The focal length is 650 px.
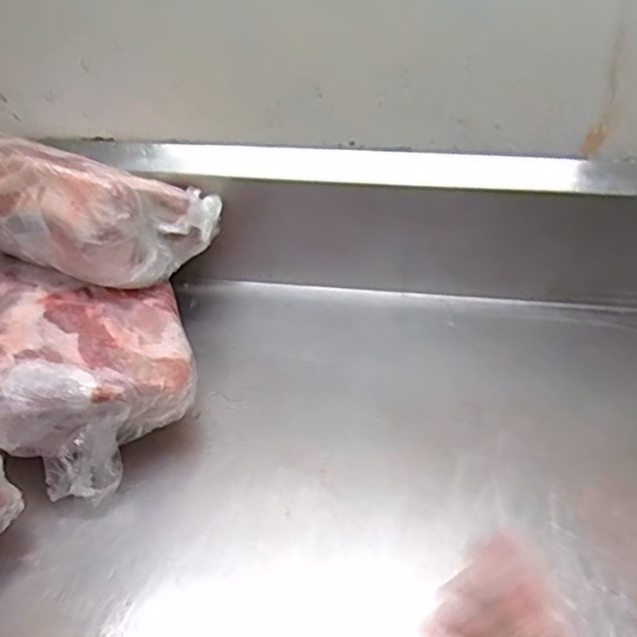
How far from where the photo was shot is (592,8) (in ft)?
2.766

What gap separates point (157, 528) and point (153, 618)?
0.104 m

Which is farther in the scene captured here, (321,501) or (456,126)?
(456,126)

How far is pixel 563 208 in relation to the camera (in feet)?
3.120

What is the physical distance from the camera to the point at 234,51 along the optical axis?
0.922 m

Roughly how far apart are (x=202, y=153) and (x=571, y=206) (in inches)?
20.23

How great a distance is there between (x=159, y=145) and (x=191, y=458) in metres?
0.463

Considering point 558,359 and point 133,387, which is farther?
point 558,359

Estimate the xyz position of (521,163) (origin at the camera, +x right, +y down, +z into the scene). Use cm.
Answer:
(26.5, -19.9, 93.1)

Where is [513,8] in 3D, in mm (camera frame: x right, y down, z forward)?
(223, -356, 845)

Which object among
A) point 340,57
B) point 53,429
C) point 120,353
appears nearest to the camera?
point 53,429

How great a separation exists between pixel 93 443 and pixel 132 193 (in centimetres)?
30.4

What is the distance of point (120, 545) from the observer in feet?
2.133

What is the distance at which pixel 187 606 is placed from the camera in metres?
0.600

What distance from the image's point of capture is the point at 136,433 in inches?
28.29

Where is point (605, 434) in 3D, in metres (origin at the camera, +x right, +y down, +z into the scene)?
(0.342, 0.143, 0.806)

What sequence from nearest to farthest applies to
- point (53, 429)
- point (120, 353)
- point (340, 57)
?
1. point (53, 429)
2. point (120, 353)
3. point (340, 57)

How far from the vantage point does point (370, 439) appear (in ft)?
2.556

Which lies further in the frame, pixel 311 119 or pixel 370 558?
pixel 311 119

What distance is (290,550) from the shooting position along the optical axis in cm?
65.8

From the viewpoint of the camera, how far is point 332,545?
66.5cm

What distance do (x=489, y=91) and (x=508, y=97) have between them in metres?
0.025

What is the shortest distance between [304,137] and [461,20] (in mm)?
232
